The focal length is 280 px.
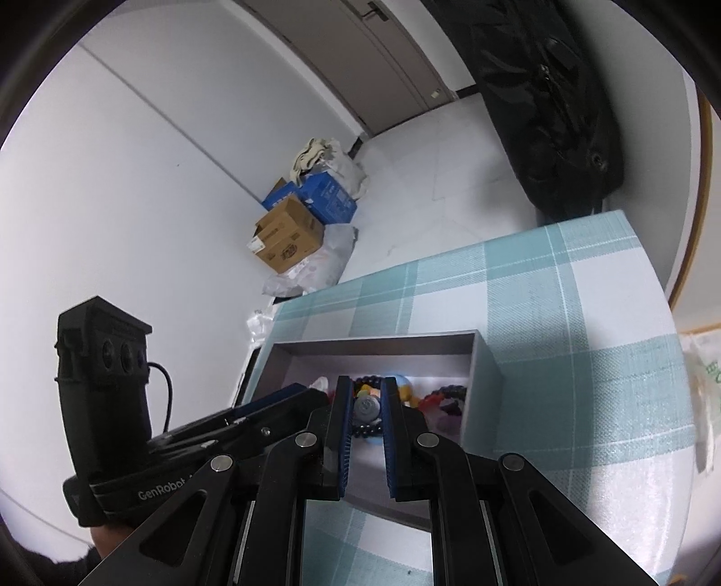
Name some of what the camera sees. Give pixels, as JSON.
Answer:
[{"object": "red-and-black beaded strand", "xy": [447, 396]}]

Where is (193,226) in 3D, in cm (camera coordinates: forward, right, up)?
(96.4, -72.7, 36.6)

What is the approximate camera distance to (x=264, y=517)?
0.05 m

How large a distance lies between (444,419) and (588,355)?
101mm

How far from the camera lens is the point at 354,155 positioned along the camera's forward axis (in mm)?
2044

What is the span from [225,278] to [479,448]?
1181 millimetres

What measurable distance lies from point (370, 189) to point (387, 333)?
1443 mm

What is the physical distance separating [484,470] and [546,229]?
0.703 ft

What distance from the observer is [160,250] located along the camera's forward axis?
842 millimetres

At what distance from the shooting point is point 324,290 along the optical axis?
0.36 metres

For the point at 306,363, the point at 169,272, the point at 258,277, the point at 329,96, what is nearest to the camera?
the point at 306,363

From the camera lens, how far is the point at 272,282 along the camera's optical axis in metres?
1.20

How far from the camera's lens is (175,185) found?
0.89 metres

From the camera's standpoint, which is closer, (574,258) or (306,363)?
(574,258)

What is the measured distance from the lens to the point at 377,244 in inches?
44.72

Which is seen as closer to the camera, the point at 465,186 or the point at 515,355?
the point at 515,355

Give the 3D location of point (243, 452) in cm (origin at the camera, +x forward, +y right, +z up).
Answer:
(10.6, -5.6, -6.3)

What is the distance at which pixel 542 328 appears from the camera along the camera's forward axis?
16.3 cm
